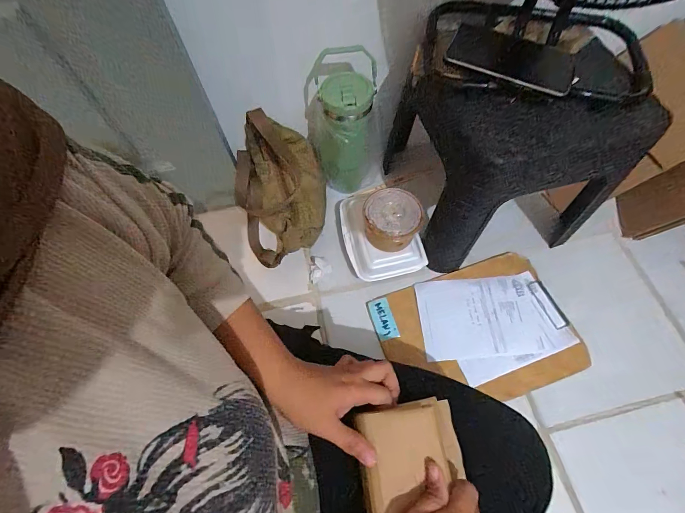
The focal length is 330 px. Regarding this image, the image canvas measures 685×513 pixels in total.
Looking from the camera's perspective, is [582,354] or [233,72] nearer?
[582,354]

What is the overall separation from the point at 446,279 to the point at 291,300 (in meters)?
0.30

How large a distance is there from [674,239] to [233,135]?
1.02 meters

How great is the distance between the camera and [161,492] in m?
0.15

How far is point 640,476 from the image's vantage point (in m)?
0.50

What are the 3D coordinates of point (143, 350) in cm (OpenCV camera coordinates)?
(-10.1, 4.8, 16.6)

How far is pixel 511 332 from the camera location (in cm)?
58.9

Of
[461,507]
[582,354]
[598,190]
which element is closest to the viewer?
[461,507]

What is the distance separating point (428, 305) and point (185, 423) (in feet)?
1.66

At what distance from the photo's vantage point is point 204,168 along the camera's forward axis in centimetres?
63.6

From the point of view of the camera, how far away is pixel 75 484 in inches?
4.91

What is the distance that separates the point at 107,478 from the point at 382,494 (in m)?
0.23

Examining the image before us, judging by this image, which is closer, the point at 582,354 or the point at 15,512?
the point at 15,512

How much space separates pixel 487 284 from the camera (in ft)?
2.03

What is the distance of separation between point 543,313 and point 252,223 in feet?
1.84

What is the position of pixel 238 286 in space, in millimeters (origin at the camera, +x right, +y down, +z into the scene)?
(-108, 32, 340)

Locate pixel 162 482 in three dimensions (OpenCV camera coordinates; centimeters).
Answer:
(-8.1, 10.2, 14.8)

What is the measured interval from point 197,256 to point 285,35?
460 millimetres

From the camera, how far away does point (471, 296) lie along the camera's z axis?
0.61 meters

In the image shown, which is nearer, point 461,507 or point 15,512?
point 15,512

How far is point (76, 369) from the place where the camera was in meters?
0.13

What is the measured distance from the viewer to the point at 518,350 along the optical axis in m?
0.57

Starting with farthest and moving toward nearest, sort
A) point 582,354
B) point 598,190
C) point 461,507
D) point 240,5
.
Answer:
point 598,190, point 582,354, point 240,5, point 461,507
